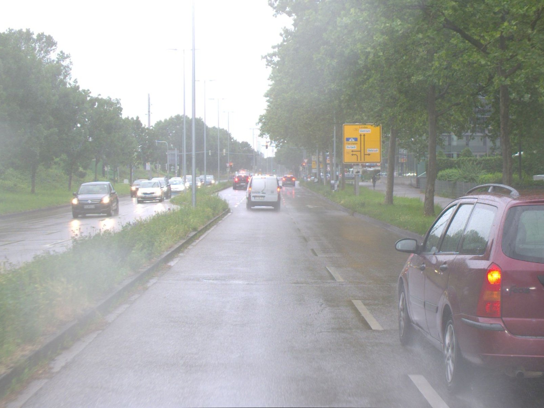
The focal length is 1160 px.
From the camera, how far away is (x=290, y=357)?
10.0m

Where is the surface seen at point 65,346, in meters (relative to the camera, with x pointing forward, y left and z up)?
(10.18, 1.81, -1.24)

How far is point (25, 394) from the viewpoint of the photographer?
27.0ft

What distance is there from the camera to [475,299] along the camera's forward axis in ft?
23.9

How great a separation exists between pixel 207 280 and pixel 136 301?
2.96 metres

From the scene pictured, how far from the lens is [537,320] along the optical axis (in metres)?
7.04

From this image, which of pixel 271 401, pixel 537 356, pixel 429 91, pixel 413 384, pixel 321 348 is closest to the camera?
pixel 537 356

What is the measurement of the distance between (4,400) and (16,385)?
291 mm

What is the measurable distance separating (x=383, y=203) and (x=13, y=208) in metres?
18.6

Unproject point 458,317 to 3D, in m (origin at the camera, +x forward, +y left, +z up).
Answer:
(7.65, -1.22, -0.74)

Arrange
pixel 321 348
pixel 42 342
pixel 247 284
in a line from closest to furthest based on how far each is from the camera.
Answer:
pixel 42 342
pixel 321 348
pixel 247 284

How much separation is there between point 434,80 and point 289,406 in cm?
3414

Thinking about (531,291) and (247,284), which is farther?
(247,284)

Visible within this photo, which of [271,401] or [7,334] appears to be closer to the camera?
[271,401]

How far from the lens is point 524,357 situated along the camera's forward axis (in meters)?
6.94

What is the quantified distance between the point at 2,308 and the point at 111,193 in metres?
45.4

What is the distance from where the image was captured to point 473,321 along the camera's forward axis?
24.8ft

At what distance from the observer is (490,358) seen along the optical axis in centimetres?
727

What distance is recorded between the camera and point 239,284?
16896 millimetres

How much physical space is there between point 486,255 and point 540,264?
33 centimetres

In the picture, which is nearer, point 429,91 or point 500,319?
point 500,319

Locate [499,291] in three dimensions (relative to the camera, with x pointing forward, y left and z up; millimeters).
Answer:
(7036, -1374, -527)

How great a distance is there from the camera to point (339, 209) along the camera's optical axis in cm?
7914
